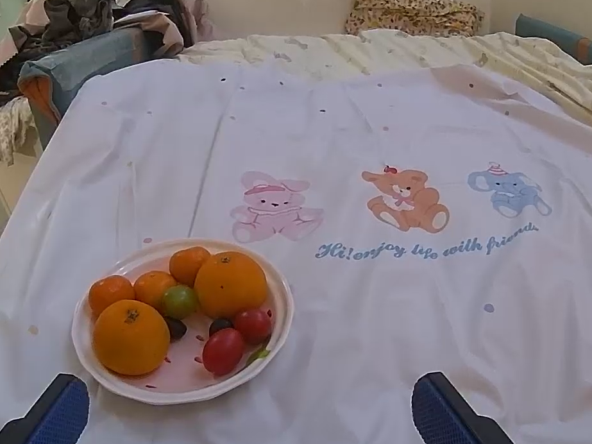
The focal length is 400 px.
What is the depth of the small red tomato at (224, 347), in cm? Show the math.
Physical span ≈ 3.9 cm
Edge pixels: (212, 372), (234, 329)
Span in pixels = sqrt((234 - 212)^2 + (372 - 329)^2) = 48 px
Distance = focal length * physical span / span in pixels = 400 * 3.9 / 48 = 32.5 cm
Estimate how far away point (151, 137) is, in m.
0.640
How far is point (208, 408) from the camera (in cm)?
28.7
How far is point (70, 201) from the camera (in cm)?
47.7
